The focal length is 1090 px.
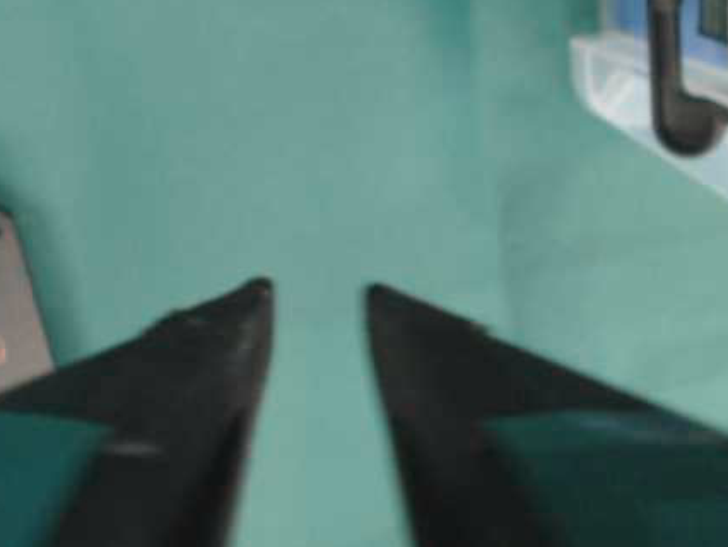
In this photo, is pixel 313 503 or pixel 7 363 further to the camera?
pixel 313 503

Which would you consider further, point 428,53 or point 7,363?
point 428,53

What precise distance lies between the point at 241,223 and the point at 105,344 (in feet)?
0.903

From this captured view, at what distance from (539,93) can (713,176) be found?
0.353ft

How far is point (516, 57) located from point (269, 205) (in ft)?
0.367

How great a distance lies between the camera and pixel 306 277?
43.8 cm

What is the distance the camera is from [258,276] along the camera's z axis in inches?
17.03

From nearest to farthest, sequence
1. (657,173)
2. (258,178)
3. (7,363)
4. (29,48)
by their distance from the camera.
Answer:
(7,363)
(29,48)
(258,178)
(657,173)

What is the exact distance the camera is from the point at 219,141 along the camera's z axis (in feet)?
1.343

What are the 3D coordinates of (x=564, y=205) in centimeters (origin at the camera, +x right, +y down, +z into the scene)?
(8.3, -2.8, 45.2)

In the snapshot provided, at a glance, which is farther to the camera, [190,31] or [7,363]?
[190,31]

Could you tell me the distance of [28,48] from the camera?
1.252 ft

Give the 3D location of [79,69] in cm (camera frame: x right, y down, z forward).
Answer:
(-10.3, -7.4, 38.8)

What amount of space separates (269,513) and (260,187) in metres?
0.149

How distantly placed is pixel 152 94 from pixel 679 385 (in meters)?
0.315

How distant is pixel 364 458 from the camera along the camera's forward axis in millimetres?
475

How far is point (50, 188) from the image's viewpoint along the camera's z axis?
15.80 inches

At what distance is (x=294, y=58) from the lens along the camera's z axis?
0.404m

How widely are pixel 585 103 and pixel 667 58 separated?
0.334ft

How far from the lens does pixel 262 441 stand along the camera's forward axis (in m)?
0.461

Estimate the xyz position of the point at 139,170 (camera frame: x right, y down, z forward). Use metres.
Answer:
(-0.085, -0.039, 0.407)

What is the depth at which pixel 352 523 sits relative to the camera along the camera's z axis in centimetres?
48.7

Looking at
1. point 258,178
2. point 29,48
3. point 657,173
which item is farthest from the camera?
point 657,173
